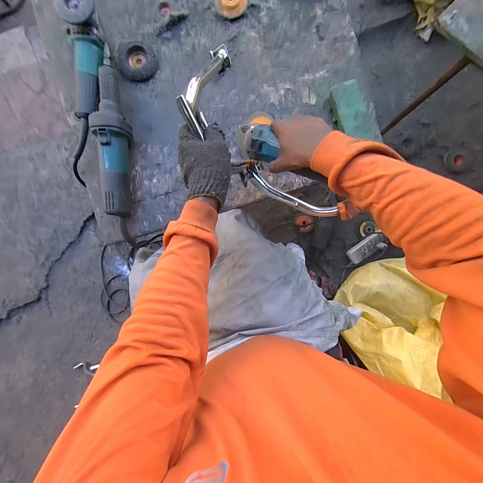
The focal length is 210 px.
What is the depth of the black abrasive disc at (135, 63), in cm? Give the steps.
Edge pixels: (137, 39), (137, 82)
Real span ~ 10.5 cm
Span in pixels = 82 - 39 = 43 px
Depth = focal length * real span / span in pixels = 210 * 10.5 / 43 = 51.3 cm
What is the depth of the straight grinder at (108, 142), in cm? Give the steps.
Edge pixels: (99, 66), (126, 217)
Real span ~ 36.2 cm
Span in pixels = sqrt((126 - 99)**2 + (217 - 66)**2) = 153 px
Depth = focal length * real span / span in pixels = 210 * 36.2 / 153 = 49.7 cm
